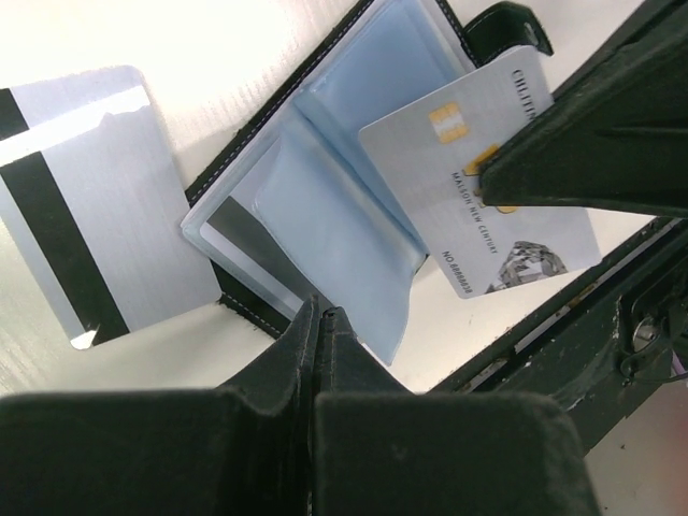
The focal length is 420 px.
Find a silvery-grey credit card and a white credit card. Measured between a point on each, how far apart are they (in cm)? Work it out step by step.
Silvery-grey credit card: at (94, 204), depth: about 14.0 cm
White credit card: at (426, 147), depth: about 12.9 cm
Offset across the image: about 11.0 cm
Depth offset = 14.0 - 12.9 = 1.1 cm
Total distance = sqrt(offset across the image^2 + depth offset^2) = sqrt(11.0^2 + 1.1^2) = 11.1 cm
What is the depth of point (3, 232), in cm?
13.0
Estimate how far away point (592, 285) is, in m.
0.294
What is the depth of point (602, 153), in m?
0.114
